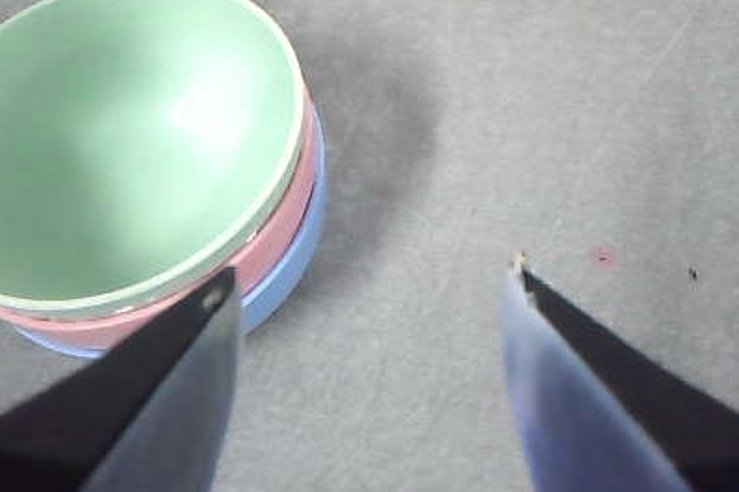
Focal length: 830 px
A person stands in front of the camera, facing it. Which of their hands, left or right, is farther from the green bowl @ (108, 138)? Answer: left
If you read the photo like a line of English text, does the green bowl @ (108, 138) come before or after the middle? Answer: before
